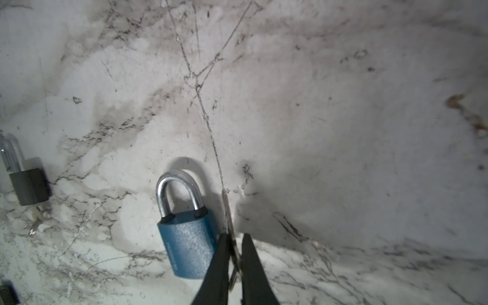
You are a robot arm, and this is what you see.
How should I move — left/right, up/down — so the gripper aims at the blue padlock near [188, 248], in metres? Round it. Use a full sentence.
Getting the TCP in line with the blue padlock near [188, 248] takes 0.03 m to the left and 0.01 m down.
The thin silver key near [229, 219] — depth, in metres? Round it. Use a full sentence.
In camera coordinates, the thin silver key near [229, 219] has a depth of 0.10 m.
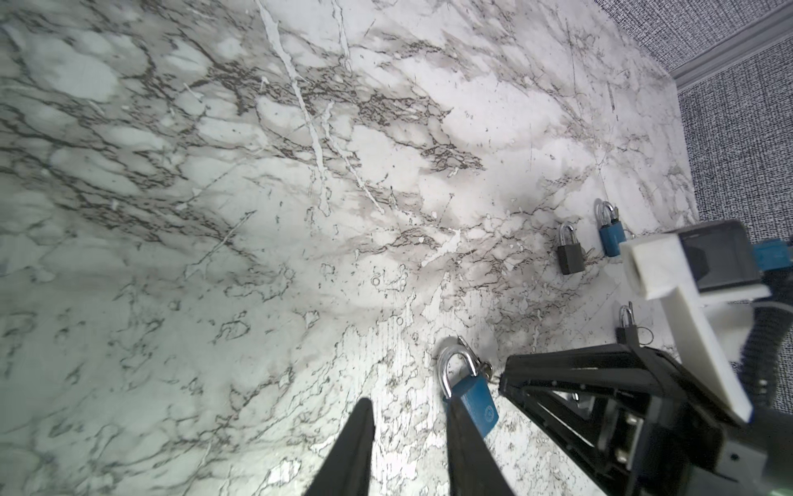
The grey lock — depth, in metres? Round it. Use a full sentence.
In camera coordinates, the grey lock has a depth of 0.29 m.
